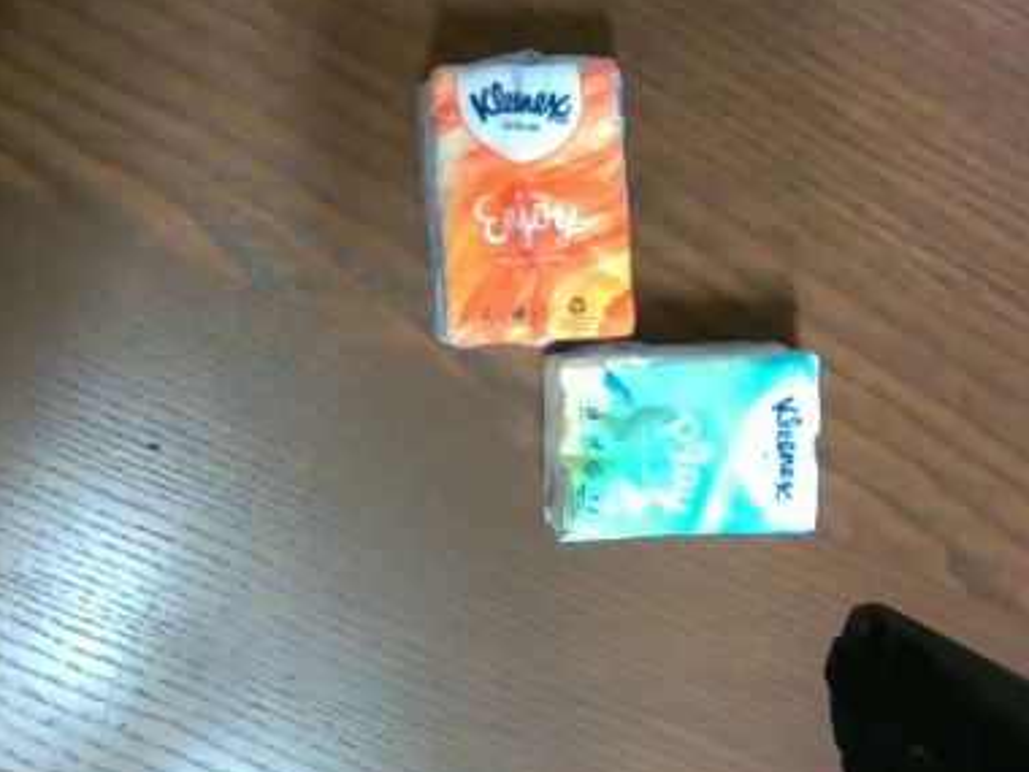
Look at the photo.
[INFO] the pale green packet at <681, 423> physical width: 0.051 metres
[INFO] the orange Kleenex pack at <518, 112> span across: 0.053 metres
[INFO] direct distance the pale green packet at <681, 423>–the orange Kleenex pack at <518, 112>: 0.094 metres
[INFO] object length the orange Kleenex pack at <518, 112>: 0.075 metres
